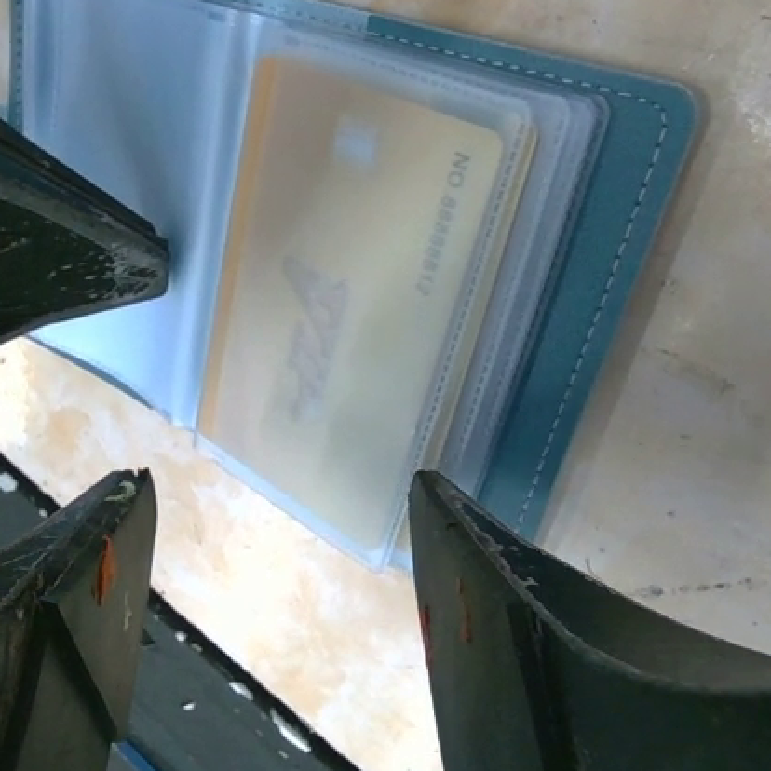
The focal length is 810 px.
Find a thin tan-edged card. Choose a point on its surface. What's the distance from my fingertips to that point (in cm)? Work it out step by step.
Where the fingertips would meet: pixel (275, 487), depth ~ 14.9 cm
Thin tan-edged card: pixel (369, 174), depth ~ 14.5 cm
Forward = object depth - fingertip depth = 14.5 - 14.9 = -0.4 cm
Right of the fingertips ~ 1.7 cm
Down from the fingertips ~ -5.7 cm
Total distance = sqrt(forward**2 + right**2 + down**2) = sqrt((-0.4)**2 + 1.7**2 + (-5.7)**2) = 6.0 cm
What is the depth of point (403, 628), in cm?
18.5
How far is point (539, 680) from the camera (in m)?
0.07
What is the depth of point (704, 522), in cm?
13.6
